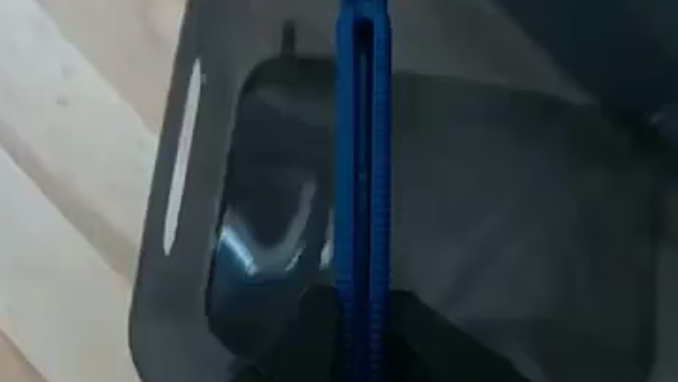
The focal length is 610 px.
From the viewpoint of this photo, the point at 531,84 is 10 in away.
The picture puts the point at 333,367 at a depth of 3 in.
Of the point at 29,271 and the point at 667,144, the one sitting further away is the point at 667,144.
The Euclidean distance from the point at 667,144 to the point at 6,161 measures 10 in.
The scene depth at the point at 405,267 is 9 in.
